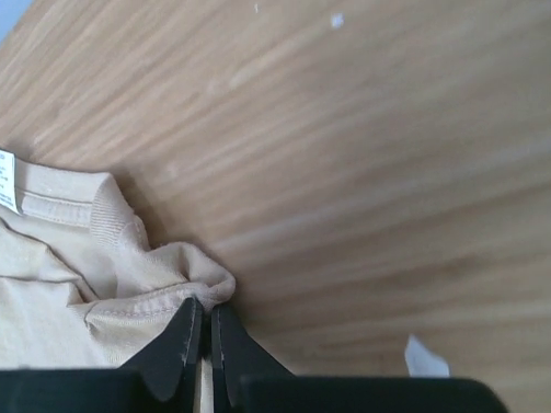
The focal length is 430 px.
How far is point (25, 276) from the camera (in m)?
0.226
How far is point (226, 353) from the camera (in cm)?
9.5
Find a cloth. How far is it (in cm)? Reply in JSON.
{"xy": [58, 285], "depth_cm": 20.5}
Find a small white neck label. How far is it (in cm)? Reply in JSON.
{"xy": [0, 160], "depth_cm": 21.9}
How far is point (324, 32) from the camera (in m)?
0.115
